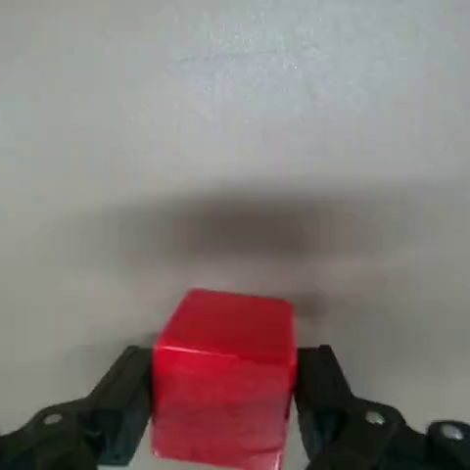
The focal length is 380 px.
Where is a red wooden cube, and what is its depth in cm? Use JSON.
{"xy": [220, 415], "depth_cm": 12.2}
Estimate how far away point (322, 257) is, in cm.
16.4
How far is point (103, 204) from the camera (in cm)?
16.5
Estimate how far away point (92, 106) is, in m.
0.156
